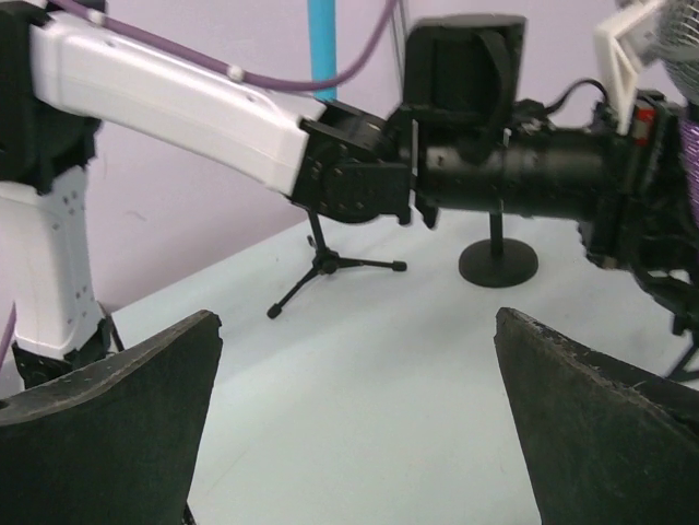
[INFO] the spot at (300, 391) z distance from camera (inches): 21.5
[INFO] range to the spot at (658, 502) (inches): 2.7
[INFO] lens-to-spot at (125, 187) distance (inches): 30.7
